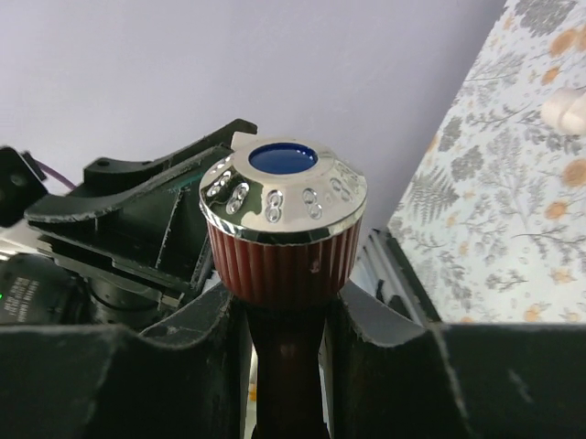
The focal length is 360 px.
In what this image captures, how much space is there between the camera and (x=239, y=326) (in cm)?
10.6

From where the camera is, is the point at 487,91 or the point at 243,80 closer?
the point at 487,91

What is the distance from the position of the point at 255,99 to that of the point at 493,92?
38.3 centimetres

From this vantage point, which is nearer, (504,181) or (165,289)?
(165,289)

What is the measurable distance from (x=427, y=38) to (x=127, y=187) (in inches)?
23.30

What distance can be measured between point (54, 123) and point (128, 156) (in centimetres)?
14.1

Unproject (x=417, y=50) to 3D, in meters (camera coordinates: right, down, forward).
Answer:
(0.222, -0.299, 0.626)

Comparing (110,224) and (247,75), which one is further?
(247,75)

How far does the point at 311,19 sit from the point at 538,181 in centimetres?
43.6

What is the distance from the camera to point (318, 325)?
94 millimetres

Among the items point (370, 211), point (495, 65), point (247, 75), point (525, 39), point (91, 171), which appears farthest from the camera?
point (370, 211)

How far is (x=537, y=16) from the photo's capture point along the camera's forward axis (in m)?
0.460

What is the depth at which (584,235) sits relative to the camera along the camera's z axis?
31.3cm

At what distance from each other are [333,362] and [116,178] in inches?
7.71

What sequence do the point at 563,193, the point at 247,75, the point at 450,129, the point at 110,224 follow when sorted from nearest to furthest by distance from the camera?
1. the point at 110,224
2. the point at 563,193
3. the point at 450,129
4. the point at 247,75

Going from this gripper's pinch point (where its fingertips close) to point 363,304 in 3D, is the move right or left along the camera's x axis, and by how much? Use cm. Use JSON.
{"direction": "right", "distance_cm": 2.1}

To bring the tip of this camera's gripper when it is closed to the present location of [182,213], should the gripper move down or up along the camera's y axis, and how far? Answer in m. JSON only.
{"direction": "up", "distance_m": 0.021}

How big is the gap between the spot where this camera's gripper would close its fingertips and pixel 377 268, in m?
0.571

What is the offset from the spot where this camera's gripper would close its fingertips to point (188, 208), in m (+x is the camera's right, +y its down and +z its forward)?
(-0.052, -0.024, 0.039)

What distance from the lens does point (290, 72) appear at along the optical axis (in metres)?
0.635

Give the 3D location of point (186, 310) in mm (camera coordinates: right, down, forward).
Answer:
(-27, 23, 91)

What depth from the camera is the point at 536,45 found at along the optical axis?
1.469 feet

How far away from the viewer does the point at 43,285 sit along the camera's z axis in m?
0.250

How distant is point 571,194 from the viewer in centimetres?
33.7

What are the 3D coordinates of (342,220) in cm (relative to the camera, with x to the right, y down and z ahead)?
(1.0, 0.0, 7.2)

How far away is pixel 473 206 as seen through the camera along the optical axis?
472 mm

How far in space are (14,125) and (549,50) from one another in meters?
0.857
